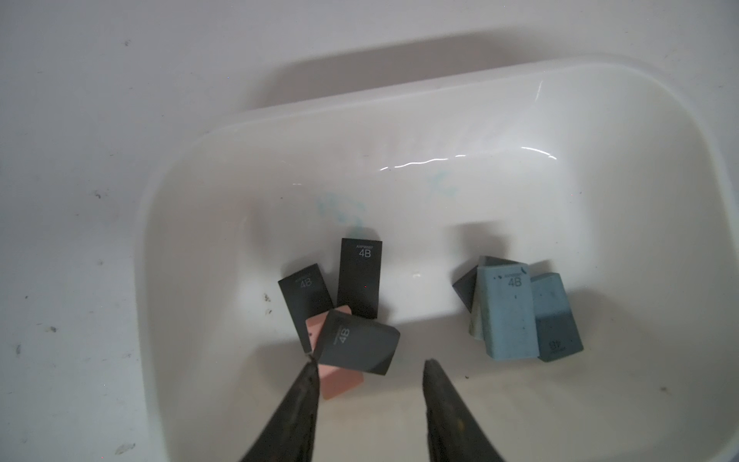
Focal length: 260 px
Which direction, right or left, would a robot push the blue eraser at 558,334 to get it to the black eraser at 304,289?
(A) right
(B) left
B
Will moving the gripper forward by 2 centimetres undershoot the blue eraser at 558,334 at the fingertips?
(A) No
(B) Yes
B
